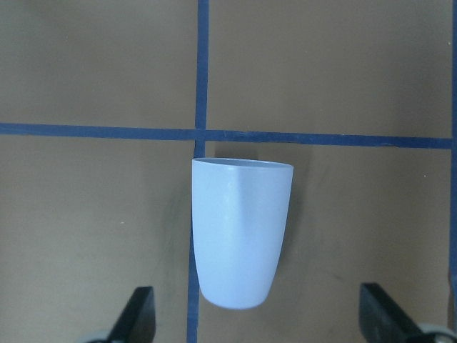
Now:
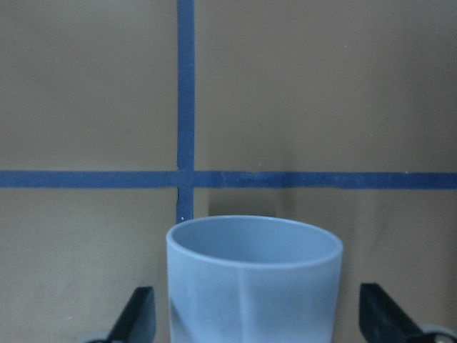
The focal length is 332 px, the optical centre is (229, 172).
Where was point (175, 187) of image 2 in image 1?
[193, 140]
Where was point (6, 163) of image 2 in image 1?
[81, 121]
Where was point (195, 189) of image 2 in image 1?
[206, 142]
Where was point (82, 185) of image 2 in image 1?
[132, 137]
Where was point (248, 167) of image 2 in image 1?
[241, 128]
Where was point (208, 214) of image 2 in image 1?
[215, 156]
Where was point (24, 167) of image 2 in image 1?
[93, 124]
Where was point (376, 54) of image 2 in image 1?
[326, 57]
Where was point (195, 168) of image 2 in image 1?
[206, 128]
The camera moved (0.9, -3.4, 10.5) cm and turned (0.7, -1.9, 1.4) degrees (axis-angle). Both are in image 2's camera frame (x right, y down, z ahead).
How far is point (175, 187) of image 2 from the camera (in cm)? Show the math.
In image 1: (193, 140)
Lens distortion: small
Corrected for the turn = (193, 140) rotated by (-0.7, 1.9, -1.4) degrees = (203, 145)
Shift in y = 145 - 187 = -42 px
Pixels from centre = 145 - 172 = -27 px
Depth = (focal length × move down - pixels from centre × move ahead) / shift = (332 × (-3.4) - (-27) × 10.5) / (-42) = (-1128.8 - (-283.5)) / (-42) = -845.3 / (-42) = 20.1 cm
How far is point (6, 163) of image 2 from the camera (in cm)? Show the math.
In image 1: (81, 121)
Lens distortion: small
Corrected for the turn = (81, 121) rotated by (-0.7, 1.9, -1.4) degrees = (93, 129)
Shift in x = 93 - 6 = 87 px
Pixels from centre = 93 - 229 = -136 px
Depth = (focal length × move right - pixels from centre × move ahead) / shift = (332 × 0.9 - (-136) × 10.5) / 87 = (298.8 - (-1428)) / 87 = 1726.8 / 87 = 19.8 cm
